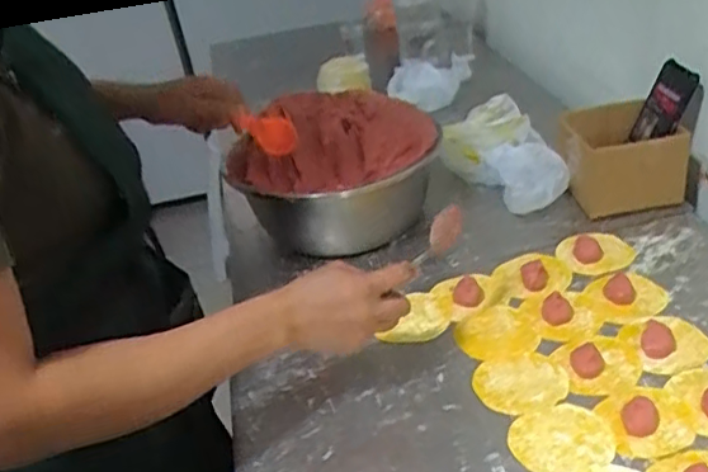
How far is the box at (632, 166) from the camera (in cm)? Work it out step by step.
Endpoints: (557, 146), (691, 146)
Real size: about 18.0 cm
Size in the image = 691 - 557 = 134 px
Focal length: about 720 px
Depth = focal length * real size / size in the image = 720 * 18.0 / 134 = 96.7 cm
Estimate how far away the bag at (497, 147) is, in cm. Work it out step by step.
Endpoints: (469, 112), (545, 208)
Real size: about 17.2 cm
Size in the image = sqrt((545 - 469)^2 + (208 - 112)^2) = 122 px
Depth = focal length * real size / size in the image = 720 * 17.2 / 122 = 101.5 cm
